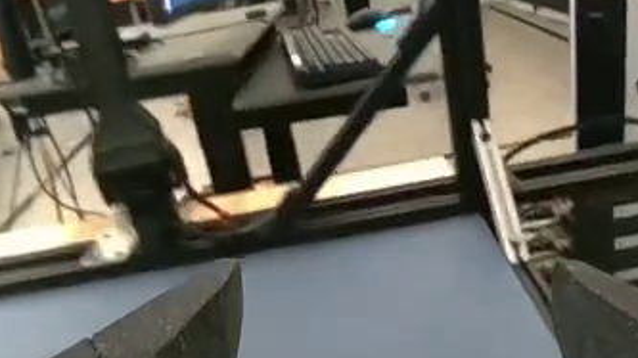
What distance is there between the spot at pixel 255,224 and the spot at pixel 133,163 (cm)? 14.6 cm
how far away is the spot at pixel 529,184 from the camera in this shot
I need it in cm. 67.6 cm
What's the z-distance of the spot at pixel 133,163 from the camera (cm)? 63.6 cm
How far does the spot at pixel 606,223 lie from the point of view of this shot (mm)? 670 mm
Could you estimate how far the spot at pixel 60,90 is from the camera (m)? 1.064 m
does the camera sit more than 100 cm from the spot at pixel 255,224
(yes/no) No
